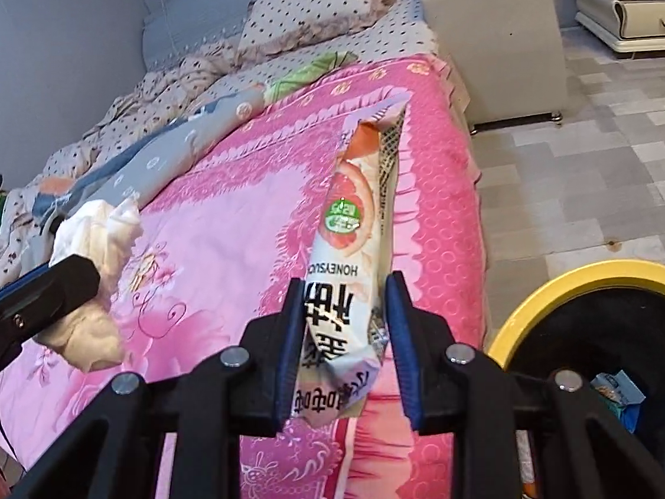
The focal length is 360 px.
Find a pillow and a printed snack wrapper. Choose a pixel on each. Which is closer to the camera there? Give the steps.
Pillow: at (296, 17), depth ≈ 158.2 cm
Printed snack wrapper: at (351, 255), depth ≈ 11.5 cm
Comparison: 11.5 < 158.2
Closer to the camera: printed snack wrapper
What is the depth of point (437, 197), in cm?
40.3
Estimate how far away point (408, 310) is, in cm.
9.9
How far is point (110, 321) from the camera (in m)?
0.114
